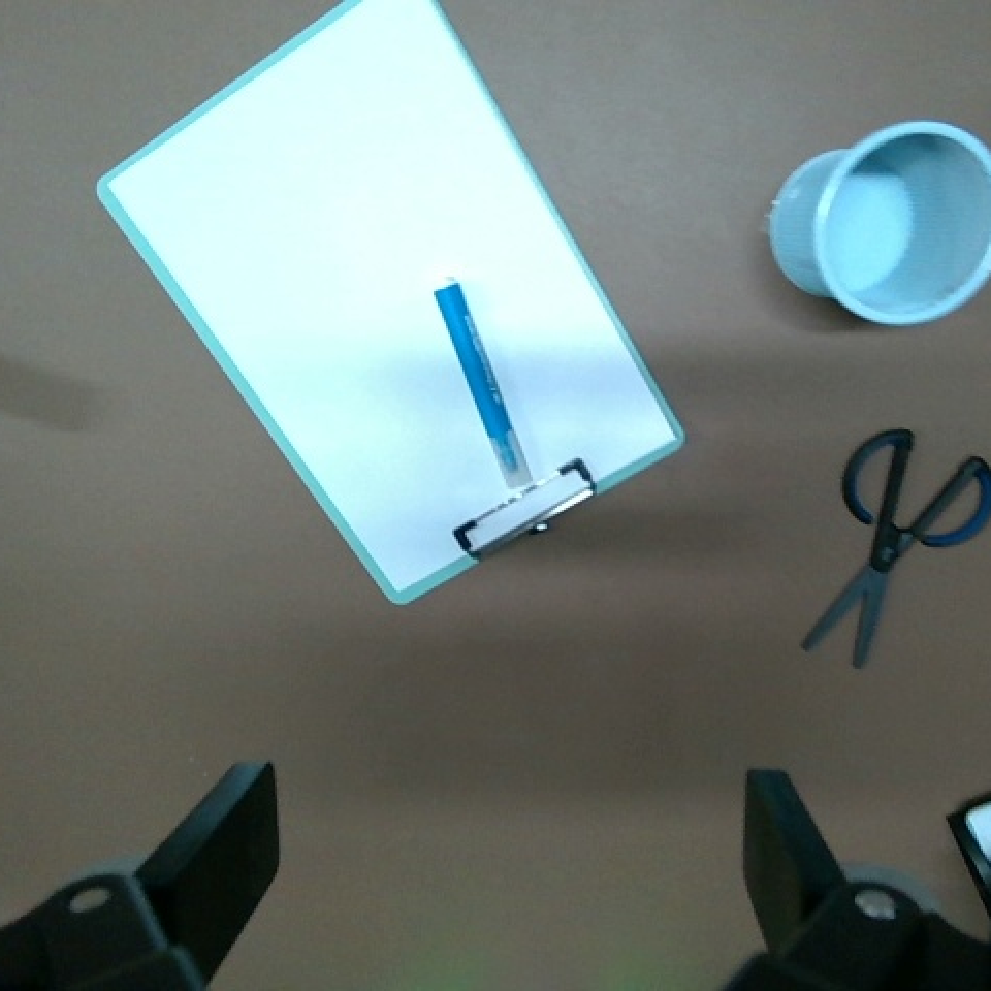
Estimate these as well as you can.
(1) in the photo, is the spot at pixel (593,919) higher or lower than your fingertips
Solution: Lower
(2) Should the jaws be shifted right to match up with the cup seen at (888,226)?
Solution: Yep
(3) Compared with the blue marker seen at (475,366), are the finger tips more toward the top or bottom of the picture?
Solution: Bottom
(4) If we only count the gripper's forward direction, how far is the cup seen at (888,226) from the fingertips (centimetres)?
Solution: 31 centimetres
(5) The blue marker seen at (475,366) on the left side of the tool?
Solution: Yep
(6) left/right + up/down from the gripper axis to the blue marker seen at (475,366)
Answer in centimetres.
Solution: 4 centimetres left, 10 centimetres up
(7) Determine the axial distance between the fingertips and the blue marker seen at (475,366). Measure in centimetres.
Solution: 32 centimetres
